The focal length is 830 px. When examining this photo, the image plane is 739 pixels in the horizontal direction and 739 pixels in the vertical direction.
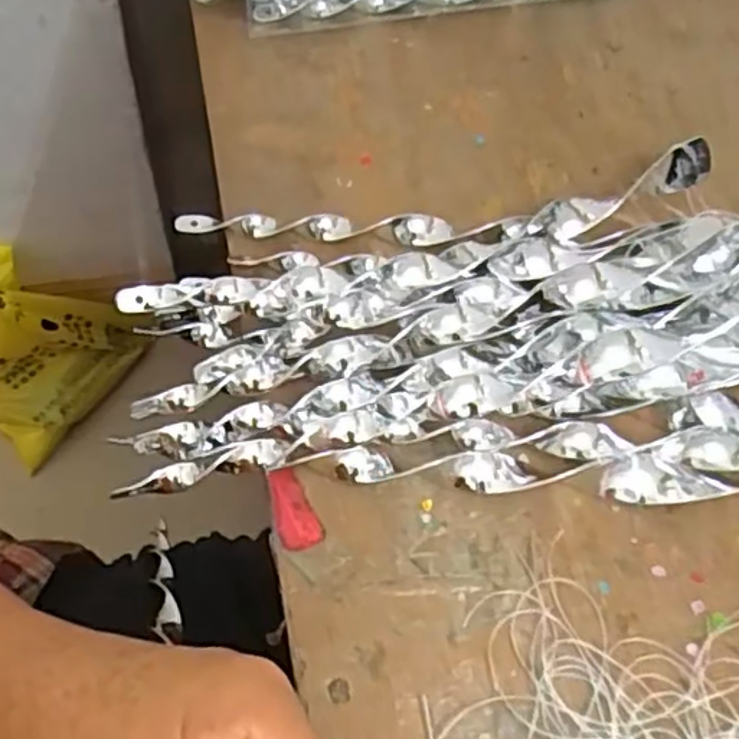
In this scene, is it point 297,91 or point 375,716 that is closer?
point 375,716

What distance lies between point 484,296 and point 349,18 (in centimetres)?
21.8

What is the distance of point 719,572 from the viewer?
372mm

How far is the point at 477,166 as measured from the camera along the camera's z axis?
0.454 m

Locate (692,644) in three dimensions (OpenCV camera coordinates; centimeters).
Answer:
(12.7, 10.9, 35.6)

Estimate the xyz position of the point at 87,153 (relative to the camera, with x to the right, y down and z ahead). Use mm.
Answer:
(-308, -235, 858)

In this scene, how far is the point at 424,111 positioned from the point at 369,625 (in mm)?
281

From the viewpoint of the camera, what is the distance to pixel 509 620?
350mm

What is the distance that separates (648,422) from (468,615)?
124 millimetres

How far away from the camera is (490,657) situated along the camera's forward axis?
34.2 cm

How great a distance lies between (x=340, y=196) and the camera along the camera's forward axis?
43.7 centimetres

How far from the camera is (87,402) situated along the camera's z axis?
3.546 ft

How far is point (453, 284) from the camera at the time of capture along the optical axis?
0.380 metres

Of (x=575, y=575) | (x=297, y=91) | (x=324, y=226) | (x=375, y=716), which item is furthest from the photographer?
(x=297, y=91)

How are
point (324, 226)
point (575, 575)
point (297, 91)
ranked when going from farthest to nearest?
1. point (297, 91)
2. point (324, 226)
3. point (575, 575)

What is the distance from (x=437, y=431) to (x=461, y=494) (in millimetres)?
33

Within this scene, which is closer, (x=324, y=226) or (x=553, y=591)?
(x=553, y=591)

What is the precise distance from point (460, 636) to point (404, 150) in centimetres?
25.2

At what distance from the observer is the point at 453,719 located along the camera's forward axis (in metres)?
0.330

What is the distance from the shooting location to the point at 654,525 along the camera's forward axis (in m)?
0.376

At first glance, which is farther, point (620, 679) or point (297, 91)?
point (297, 91)

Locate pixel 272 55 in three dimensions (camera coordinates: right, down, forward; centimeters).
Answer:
(-5.8, -18.6, 47.2)

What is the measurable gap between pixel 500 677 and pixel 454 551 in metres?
0.051
